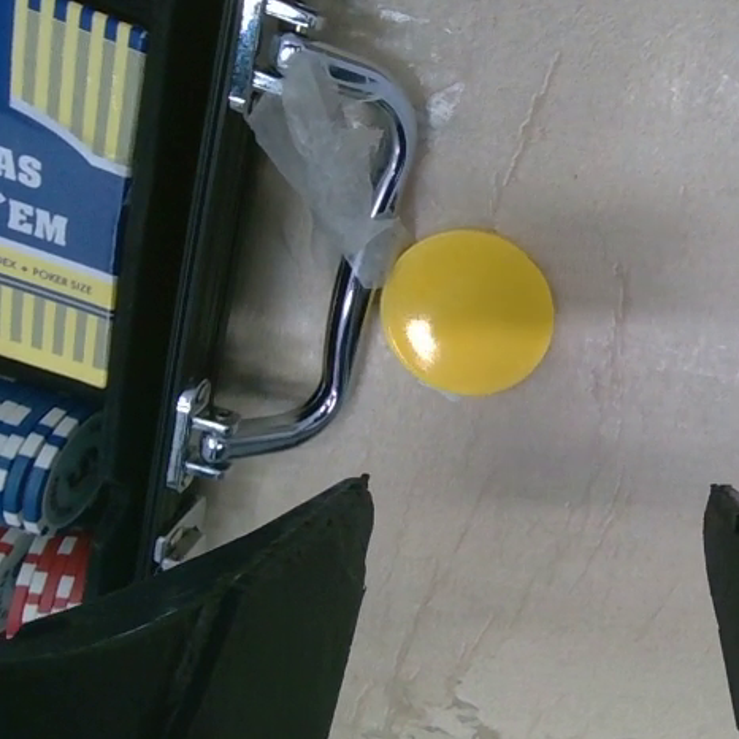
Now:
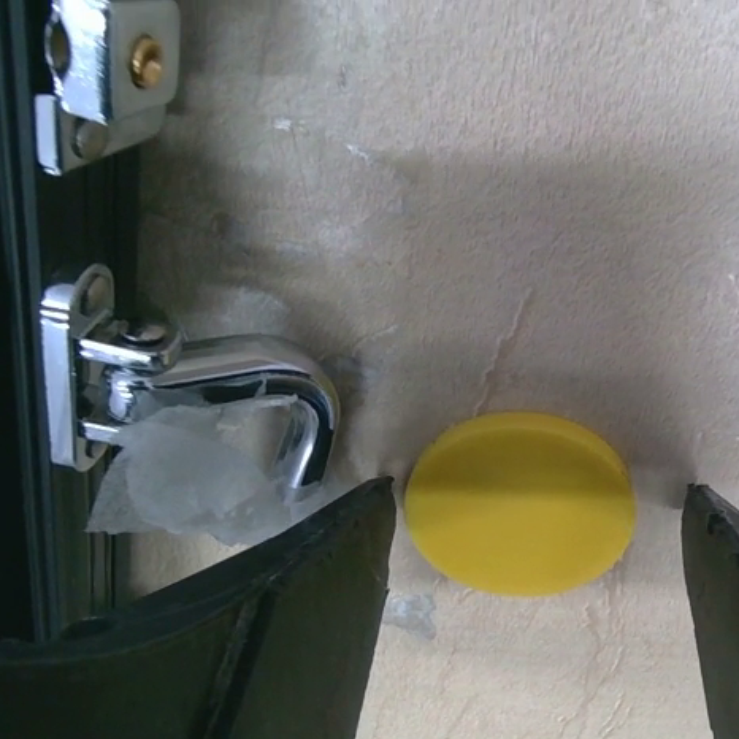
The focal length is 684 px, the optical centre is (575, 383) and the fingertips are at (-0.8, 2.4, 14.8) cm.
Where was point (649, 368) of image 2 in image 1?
[643, 125]
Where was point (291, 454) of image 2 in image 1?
[376, 177]
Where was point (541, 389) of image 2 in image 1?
[563, 141]
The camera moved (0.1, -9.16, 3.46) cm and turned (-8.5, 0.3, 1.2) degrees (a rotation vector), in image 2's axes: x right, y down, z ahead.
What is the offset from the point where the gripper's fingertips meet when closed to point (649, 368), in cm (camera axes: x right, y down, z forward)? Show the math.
In image 1: (643, 125)
Lens distortion: small
Without the rotation = (643, 125) rotated by (8.5, -0.3, -1.2) degrees = (637, 0)
Parallax in y = 0 - 368 = -368 px
Pixels from centre = 0 - 383 = -383 px
Depth = (focal length × move down - pixels from centre × move ahead) / parallax = (684 × (-9.16) - (-383) × 3.46) / (-368) = (-6265.44 - (-1325.18)) / (-368) = -4940.26 / (-368) = 13.4 cm
Right of the camera = (x - centre x) × depth / focal length = (649 - 575) × 13.4 / 684 = 1.4 cm
Down from the camera = (y - centre y) × depth / focal length = (368 - 383) × 13.4 / 684 = -0.3 cm
Offset = (right, down, depth) - fingertips = (1.4, -0.3, 13.4) - (-0.8, 2.4, 14.8) = (2.2, -2.7, -1.4) cm
Between the fingers? no
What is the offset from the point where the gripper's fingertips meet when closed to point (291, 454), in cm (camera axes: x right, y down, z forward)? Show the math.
In image 1: (376, 177)
Lens distortion: small
Without the rotation = (376, 177) rotated by (8.5, -0.3, -1.2) degrees = (355, 64)
Parallax in y = 64 - 454 = -390 px
Pixels from centre = 64 - 383 = -319 px
Depth = (focal length × move down - pixels from centre × move ahead) / parallax = (684 × (-9.16) - (-319) × 3.46) / (-390) = (-6265.44 - (-1103.74)) / (-390) = -5161.7 / (-390) = 13.2 cm
Right of the camera = (x - centre x) × depth / focal length = (291 - 575) × 13.2 / 684 = -5.5 cm
Down from the camera = (y - centre y) × depth / focal length = (454 - 383) × 13.2 / 684 = 1.4 cm
Offset = (right, down, depth) - fingertips = (-5.5, 1.4, 13.2) - (-0.8, 2.4, 14.8) = (-4.7, -1.0, -1.6) cm
Between the fingers? maybe
